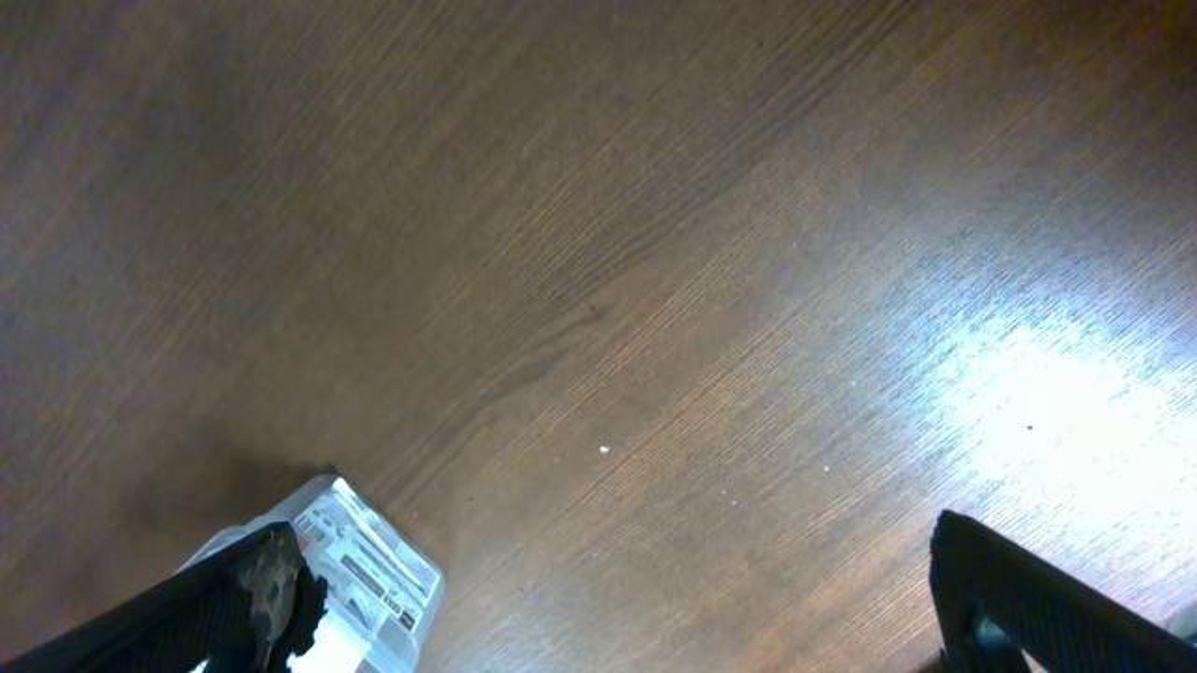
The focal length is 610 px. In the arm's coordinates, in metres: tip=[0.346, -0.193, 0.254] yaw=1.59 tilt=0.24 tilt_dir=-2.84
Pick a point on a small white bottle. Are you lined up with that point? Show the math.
Small white bottle: pixel (384, 578)
Going straight down, the gripper lands at: (625, 306)
Gap right in the image ~ -0.140 m
Gap up in the image ~ -0.161 m
Image right, in the arm's axes = (cos(yaw), sin(yaw)) = (cos(1.59), sin(1.59)) = (-0.019, 1.000)
Image up, in the arm's axes = (-sin(yaw), cos(yaw)) = (-1.000, -0.019)
Move = gap right * image right + gap up * image up = -0.140 * (-0.019, 1.000) + (-0.161) * (-1.000, -0.019) = (0.164, -0.137) m
New position = tip + move = (0.346, -0.193) + (0.164, -0.137) = (0.510, -0.330) m
Distance to move = sqrt(0.164**2 + (-0.137)**2) = 0.214 m
Lined up (within 0.02 m)? 0.214 >= 0.02, so no
